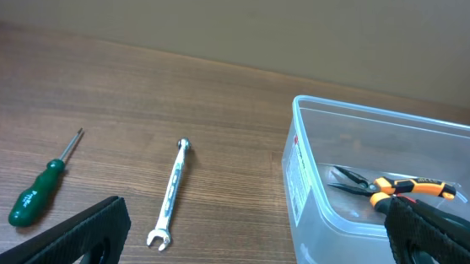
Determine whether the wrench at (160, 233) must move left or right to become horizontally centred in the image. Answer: right
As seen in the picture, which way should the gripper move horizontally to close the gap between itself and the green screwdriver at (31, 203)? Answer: left
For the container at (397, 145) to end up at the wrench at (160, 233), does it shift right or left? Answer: left
